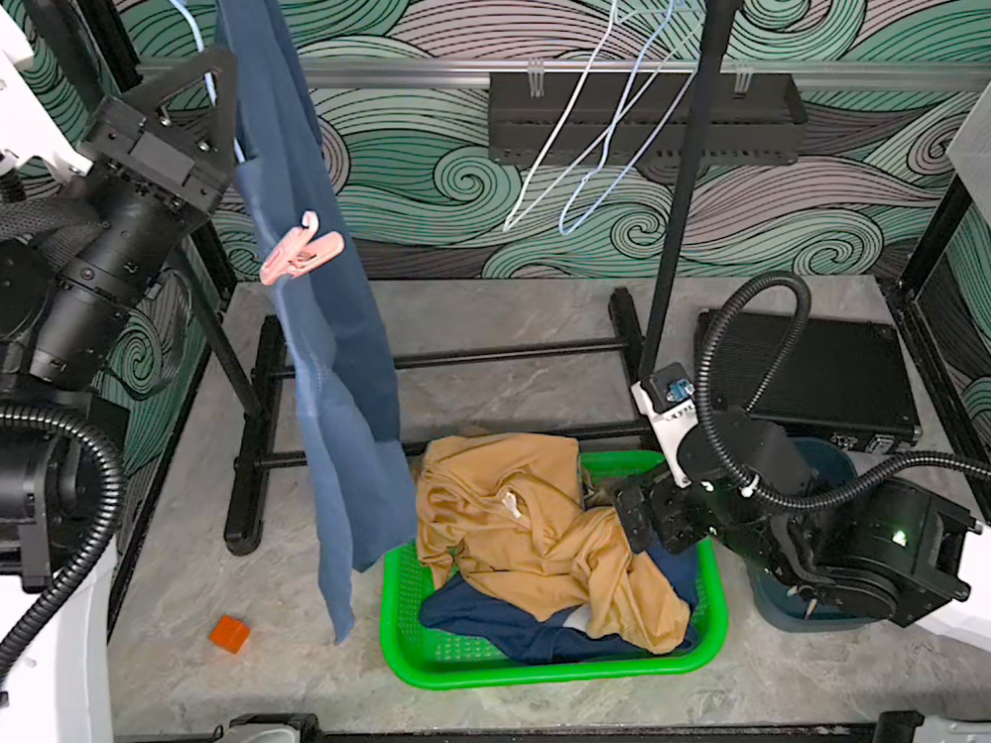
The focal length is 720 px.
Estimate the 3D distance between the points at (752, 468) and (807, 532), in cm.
6.1
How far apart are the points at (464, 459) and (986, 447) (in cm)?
79.9
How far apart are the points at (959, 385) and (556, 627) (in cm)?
77.8
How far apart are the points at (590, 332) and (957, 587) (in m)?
0.79
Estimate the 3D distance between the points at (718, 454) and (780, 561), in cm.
10.9
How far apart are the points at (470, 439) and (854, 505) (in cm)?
49.8
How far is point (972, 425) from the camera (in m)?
1.11
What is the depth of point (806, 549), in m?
0.47
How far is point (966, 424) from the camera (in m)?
1.12
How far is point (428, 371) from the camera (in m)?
1.11
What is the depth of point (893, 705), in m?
0.82
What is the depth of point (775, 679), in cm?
83.0
